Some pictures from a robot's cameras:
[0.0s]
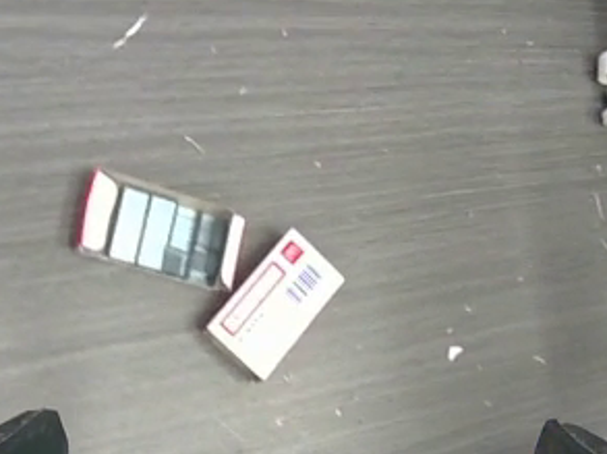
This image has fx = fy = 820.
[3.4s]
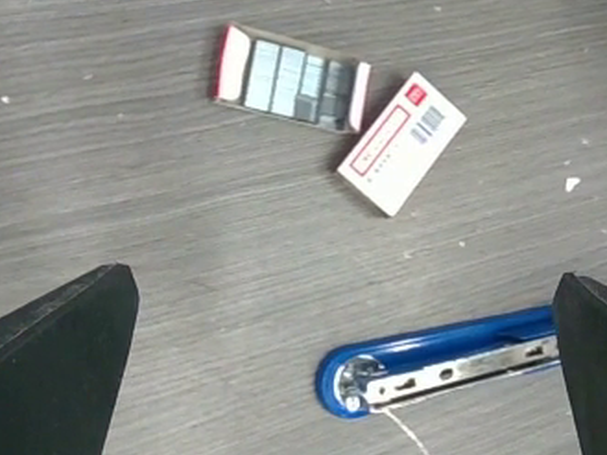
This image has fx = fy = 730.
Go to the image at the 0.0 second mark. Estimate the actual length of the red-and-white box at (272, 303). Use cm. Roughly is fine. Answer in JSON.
{"estimate_cm": 7}

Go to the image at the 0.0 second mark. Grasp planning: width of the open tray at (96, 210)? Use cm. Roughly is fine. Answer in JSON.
{"estimate_cm": 4}

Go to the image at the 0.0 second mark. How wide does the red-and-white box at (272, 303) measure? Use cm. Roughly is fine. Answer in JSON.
{"estimate_cm": 4}

